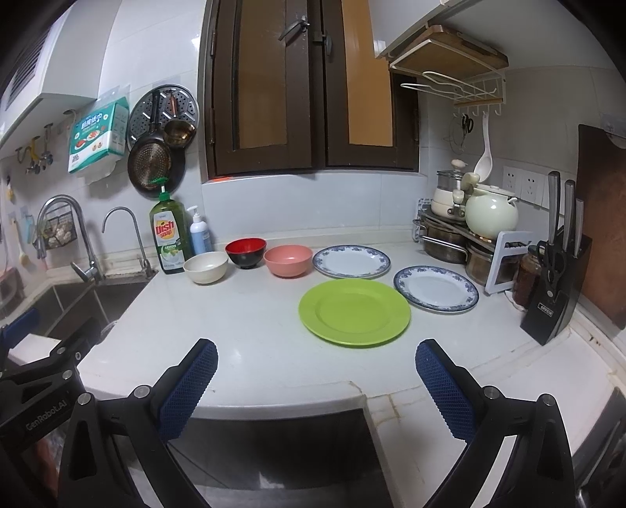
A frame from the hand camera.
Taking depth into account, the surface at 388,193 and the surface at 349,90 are 38.9 centimetres apart.
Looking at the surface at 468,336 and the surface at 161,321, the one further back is the surface at 161,321.
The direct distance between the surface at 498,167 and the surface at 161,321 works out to 99.1 centimetres.
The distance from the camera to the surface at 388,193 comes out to 75.0 centimetres.
